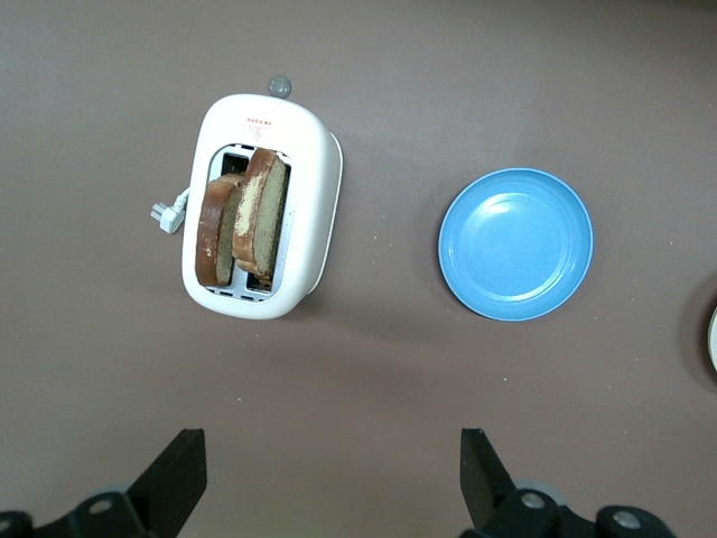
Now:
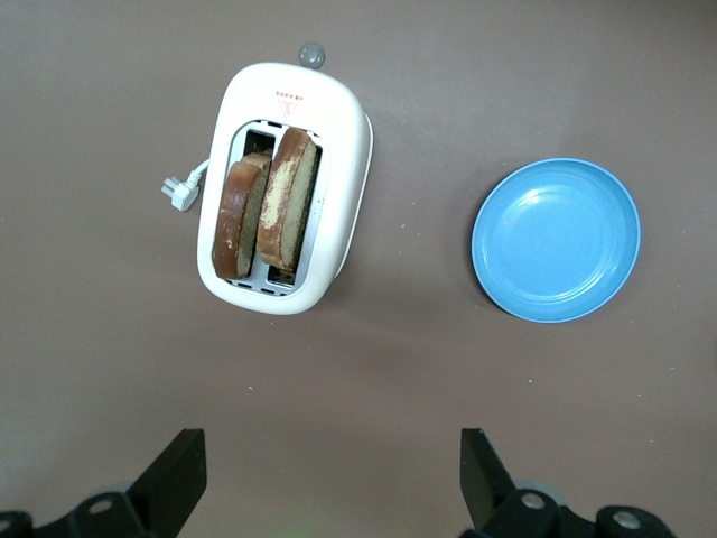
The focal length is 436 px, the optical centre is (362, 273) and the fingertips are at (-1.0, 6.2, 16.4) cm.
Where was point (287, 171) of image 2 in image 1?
[256, 184]
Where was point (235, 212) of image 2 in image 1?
[213, 223]
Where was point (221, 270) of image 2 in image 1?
[202, 278]
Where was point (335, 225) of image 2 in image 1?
[306, 235]
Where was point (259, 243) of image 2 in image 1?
[234, 250]
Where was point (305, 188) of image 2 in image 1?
[276, 202]
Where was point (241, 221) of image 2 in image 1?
[218, 231]
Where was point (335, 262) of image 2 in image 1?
[309, 269]
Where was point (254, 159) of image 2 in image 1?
[230, 178]
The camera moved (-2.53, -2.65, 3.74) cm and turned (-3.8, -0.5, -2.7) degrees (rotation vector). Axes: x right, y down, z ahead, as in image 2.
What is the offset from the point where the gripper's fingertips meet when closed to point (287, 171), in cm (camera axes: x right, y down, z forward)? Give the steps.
Match in image 1: (256, 184)
Lens distortion: small
With the camera's turn undone = (256, 184) rotated by (3.8, 0.5, 2.7) degrees = (263, 149)
Disparity in x = 263 - 287 = -24 px
Pixels from centre = 263 - 362 = -99 px
Depth = (focal length * move right - pixels from centre * move ahead) / disparity = (436 * (-2.53) - (-99) * 3.74) / (-24) = (-1103.08 - (-370.26)) / (-24) = -732.82 / (-24) = 30.5 cm
Right of the camera = (x - centre x) * depth / focal length = (287 - 362) * 30.5 / 436 = -5.2 cm
Down from the camera = (y - centre y) * depth / focal length = (171 - 273) * 30.5 / 436 = -7.1 cm
Offset = (right, down, depth) - fingertips = (-5.2, -7.1, 30.5) - (-1.0, 6.2, 16.4) = (-4.2, -13.3, 14.1) cm
Between the fingers? no
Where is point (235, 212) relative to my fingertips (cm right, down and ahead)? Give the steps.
Match in image 1: (213, 223)
Lens distortion: small
With the camera's turn undone = (213, 223) rotated by (3.8, 0.5, 2.7) degrees = (219, 187)
Disparity in y = 187 - 212 = -25 px
Pixels from centre = 187 - 273 = -86 px
Depth = (focal length * move down - pixels from centre * move ahead) / disparity = (436 * (-2.65) - (-86) * 3.74) / (-25) = (-1155.4 - (-321.64)) / (-25) = -833.76 / (-25) = 33.4 cm
Right of the camera = (x - centre x) * depth / focal length = (235 - 362) * 33.4 / 436 = -9.7 cm
Down from the camera = (y - centre y) * depth / focal length = (212 - 273) * 33.4 / 436 = -4.7 cm
Offset = (right, down, depth) - fingertips = (-9.7, -4.7, 33.4) - (-1.0, 6.2, 16.4) = (-8.7, -10.9, 17.0) cm
Between the fingers? no
